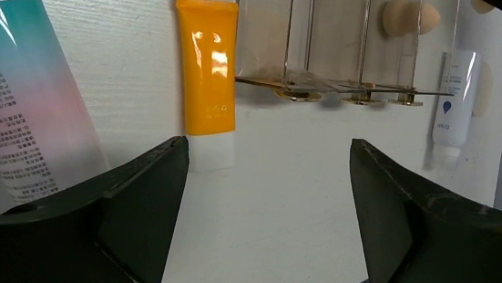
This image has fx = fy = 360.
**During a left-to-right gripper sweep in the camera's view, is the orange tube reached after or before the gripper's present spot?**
Before

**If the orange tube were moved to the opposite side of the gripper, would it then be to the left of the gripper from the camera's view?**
No

